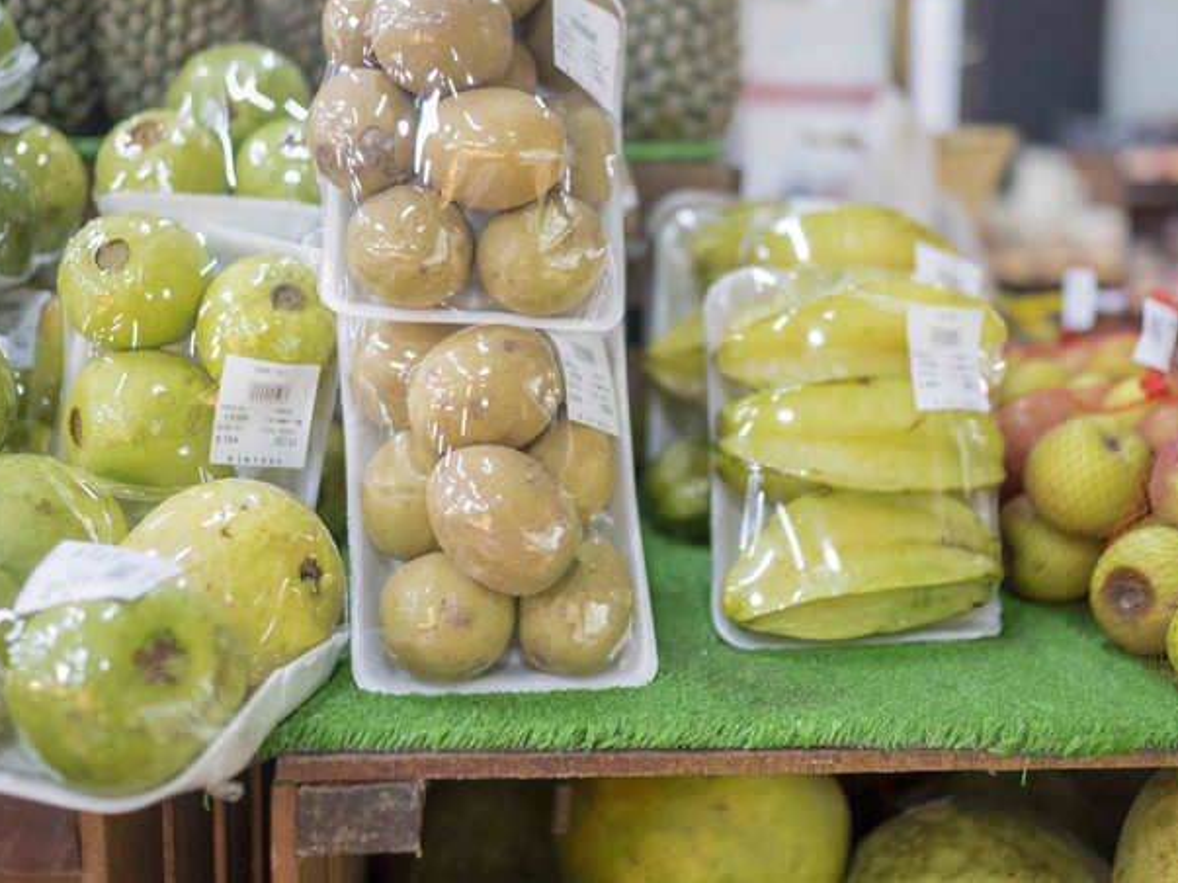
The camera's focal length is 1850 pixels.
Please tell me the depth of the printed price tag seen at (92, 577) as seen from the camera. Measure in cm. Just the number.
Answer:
73.5
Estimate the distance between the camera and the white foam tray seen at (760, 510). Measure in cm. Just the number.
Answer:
93.9
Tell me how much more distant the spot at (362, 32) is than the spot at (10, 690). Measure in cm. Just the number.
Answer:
14.6
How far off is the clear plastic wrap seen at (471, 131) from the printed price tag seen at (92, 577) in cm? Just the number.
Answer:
25.5
